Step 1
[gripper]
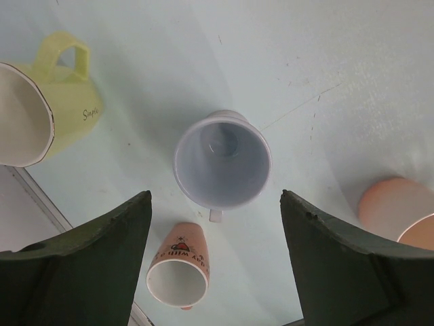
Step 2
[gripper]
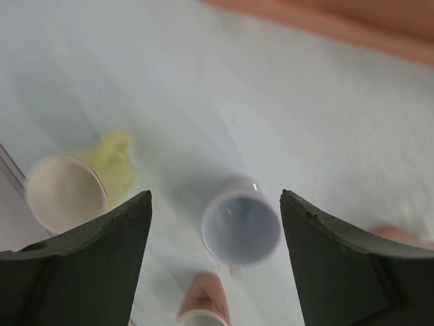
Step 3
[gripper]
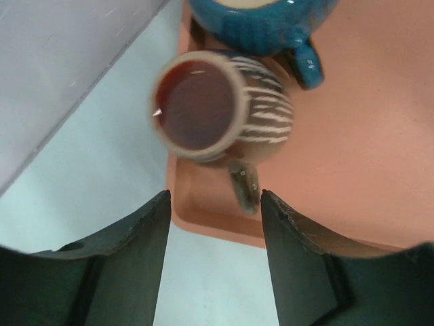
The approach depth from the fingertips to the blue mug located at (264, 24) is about 1.7in.
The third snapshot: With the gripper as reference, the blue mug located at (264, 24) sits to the right.
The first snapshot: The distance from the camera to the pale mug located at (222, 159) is 11.9in.
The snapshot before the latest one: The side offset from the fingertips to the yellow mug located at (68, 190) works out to 6.1in left.
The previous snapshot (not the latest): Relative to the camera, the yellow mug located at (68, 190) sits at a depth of 10.9in.
